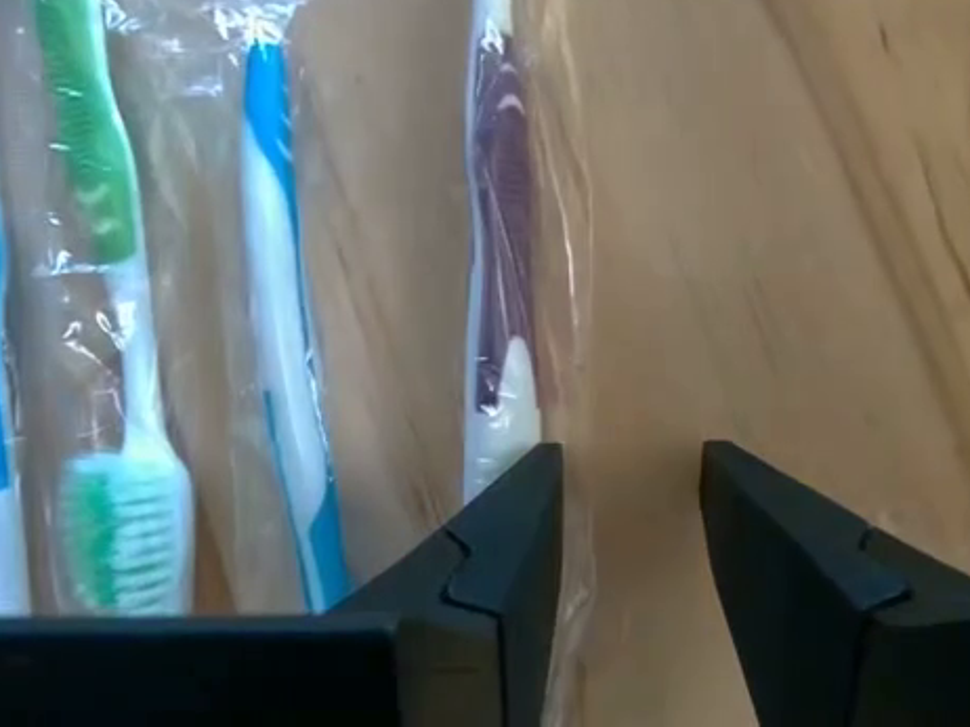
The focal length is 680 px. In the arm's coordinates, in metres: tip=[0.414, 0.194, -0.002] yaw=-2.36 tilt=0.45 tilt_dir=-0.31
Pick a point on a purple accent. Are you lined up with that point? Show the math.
Purple accent: pixel (502, 152)
Spot straight below the gripper: (645, 462)
Gap right in the picture ≈ -0.025 m
Gap up in the picture ≈ 0.052 m
Picture right, in the arm's axes = (cos(yaw), sin(yaw)) = (cos(-2.36), sin(-2.36)) = (-0.710, -0.704)
Picture up, in the arm's axes = (-sin(yaw), cos(yaw)) = (0.704, -0.710)
Move = gap right × picture right + gap up × picture up = -0.025 × (-0.710, -0.704) + 0.052 × (0.704, -0.710) = (0.054, -0.019) m
Target = tip + move = (0.414, 0.194) + (0.054, -0.019) = (0.468, 0.175) m
Distance to move = √(0.054² + (-0.019)²) = 0.057 m
Lined up (within 0.02 m)? 0.057 ≥ 0.02, so no
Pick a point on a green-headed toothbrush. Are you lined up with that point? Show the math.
Green-headed toothbrush: pixel (124, 509)
Spot straight below the gripper: (645, 462)
Gap right in the picture ≈ -0.086 m
Gap up in the picture ≈ -0.009 m
Picture right, in the arm's axes = (cos(yaw), sin(yaw)) = (cos(-2.36), sin(-2.36)) = (-0.710, -0.704)
Picture up, in the arm's axes = (-sin(yaw), cos(yaw)) = (0.704, -0.710)
Move = gap right × picture right + gap up × picture up = -0.086 × (-0.710, -0.704) + (-0.009) × (0.704, -0.710) = (0.055, 0.067) m
Target = tip + move = (0.414, 0.194) + (0.055, 0.067) = (0.469, 0.261) m
Distance to move = √(0.055² + 0.067²) = 0.087 m
Lined up (within 0.02 m)? 0.087 ≥ 0.02, so no
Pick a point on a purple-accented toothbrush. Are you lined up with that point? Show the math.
Purple-accented toothbrush: pixel (502, 347)
Spot straight below the gripper: (645, 462)
Gap right in the picture ≈ -0.024 m
Gap up in the picture ≈ 0.018 m
Picture right, in the arm's axes = (cos(yaw), sin(yaw)) = (cos(-2.36), sin(-2.36)) = (-0.710, -0.704)
Picture up, in the arm's axes = (-sin(yaw), cos(yaw)) = (0.704, -0.710)
Move = gap right × picture right + gap up × picture up = -0.024 × (-0.710, -0.704) + 0.018 × (0.704, -0.710) = (0.030, 0.004) m
Target = tip + move = (0.414, 0.194) + (0.030, 0.004) = (0.444, 0.198) m
Distance to move = √(0.030² + 0.004²) = 0.030 m
Lined up (within 0.02 m)? 0.030 ≥ 0.02, so no
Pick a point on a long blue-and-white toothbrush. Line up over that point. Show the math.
Long blue-and-white toothbrush: pixel (286, 358)
Spot straight below the gripper: (645, 462)
Gap right in the picture ≈ -0.062 m
Gap up in the picture ≈ 0.017 m
Picture right, in the arm's axes = (cos(yaw), sin(yaw)) = (cos(-2.36), sin(-2.36)) = (-0.710, -0.704)
Picture up, in the arm's axes = (-sin(yaw), cos(yaw)) = (0.704, -0.710)
Move = gap right × picture right + gap up × picture up = -0.062 × (-0.710, -0.704) + 0.017 × (0.704, -0.710) = (0.056, 0.032) m
Target = tip + move = (0.414, 0.194) + (0.056, 0.032) = (0.470, 0.226) m
Distance to move = √(0.056² + 0.032²) = 0.064 m
Lined up to begin with (within 0.02 m)? 0.064 ≥ 0.02, so no
